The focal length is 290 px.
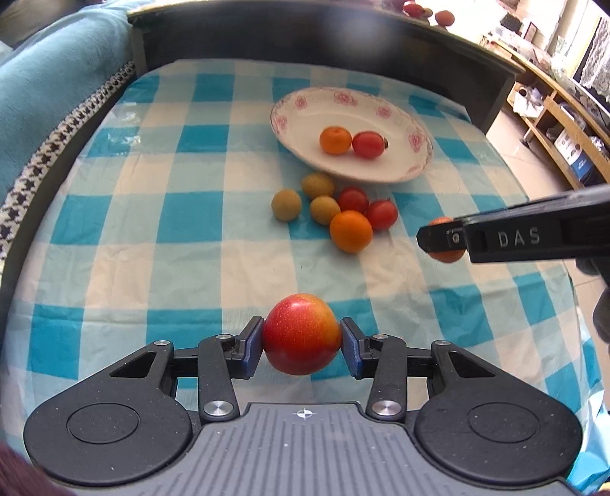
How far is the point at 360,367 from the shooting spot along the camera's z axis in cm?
10.0

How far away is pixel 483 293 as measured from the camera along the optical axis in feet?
0.755

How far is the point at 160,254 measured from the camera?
0.206 metres

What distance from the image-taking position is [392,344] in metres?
0.101

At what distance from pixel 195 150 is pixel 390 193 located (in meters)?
0.212

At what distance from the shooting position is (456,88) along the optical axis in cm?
38.9

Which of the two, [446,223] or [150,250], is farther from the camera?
[150,250]

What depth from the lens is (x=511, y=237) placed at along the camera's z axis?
0.097 m

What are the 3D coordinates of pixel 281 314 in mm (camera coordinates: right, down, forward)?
(-11, 26, 131)

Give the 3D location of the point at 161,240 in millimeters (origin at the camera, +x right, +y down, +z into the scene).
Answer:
(-117, -15, 213)

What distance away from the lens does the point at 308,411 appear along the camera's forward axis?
6.1 centimetres

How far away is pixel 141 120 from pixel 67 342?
27.3 cm

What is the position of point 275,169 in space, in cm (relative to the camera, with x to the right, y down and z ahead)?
(-2.9, -9.0, 27.7)

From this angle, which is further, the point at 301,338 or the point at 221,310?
the point at 221,310

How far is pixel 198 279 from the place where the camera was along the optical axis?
7.96 inches

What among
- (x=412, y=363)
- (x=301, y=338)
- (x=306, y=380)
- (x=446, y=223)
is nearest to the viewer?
(x=412, y=363)

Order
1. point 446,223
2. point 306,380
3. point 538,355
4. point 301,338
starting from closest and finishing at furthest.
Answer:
point 301,338, point 446,223, point 306,380, point 538,355

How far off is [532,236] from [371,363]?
0.083m

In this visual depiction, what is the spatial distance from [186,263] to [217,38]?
32.0 cm

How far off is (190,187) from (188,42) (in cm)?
24.3

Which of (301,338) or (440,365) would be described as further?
(301,338)

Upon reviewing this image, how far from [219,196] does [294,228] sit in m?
0.075

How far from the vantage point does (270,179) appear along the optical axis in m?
0.268
